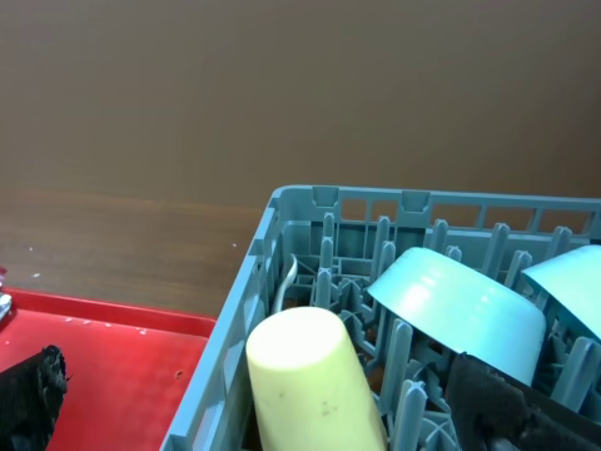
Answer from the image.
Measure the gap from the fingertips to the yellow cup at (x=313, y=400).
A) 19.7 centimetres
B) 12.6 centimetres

B) 12.6 centimetres

